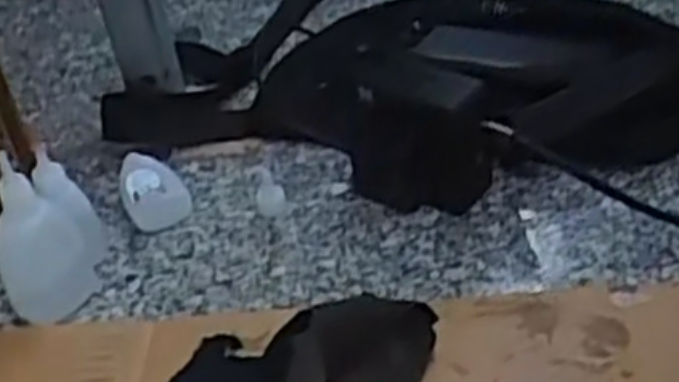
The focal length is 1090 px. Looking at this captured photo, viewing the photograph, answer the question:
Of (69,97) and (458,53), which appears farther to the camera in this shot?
(69,97)

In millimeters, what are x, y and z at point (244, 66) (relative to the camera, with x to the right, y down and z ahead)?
(-62, -82, 719)

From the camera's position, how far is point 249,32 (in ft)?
2.48

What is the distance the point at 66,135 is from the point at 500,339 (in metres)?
0.33

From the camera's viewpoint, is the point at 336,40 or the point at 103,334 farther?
the point at 336,40

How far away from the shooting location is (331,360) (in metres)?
0.47

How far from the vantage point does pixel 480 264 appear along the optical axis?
0.55 m

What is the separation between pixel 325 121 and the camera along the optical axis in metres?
0.62

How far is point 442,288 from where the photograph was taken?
0.54 meters

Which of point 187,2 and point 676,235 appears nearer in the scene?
point 676,235

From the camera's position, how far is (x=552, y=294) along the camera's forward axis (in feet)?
1.72

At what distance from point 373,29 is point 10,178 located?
252 millimetres

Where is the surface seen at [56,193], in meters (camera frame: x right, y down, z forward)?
(-0.144, 0.001, 0.560)

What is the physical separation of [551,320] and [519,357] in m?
0.03

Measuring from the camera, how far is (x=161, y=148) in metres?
0.65

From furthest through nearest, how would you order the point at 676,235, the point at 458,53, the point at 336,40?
the point at 336,40 → the point at 458,53 → the point at 676,235

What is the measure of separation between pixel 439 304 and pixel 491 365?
0.05m

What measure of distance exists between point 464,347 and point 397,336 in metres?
0.03

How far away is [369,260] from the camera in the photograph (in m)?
0.56

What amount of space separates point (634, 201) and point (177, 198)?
0.25 meters

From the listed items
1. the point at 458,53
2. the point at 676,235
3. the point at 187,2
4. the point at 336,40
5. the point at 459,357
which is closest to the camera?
the point at 459,357

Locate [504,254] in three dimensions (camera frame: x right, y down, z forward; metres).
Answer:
(0.085, 0.032, 0.554)

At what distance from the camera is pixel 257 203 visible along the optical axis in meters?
0.61
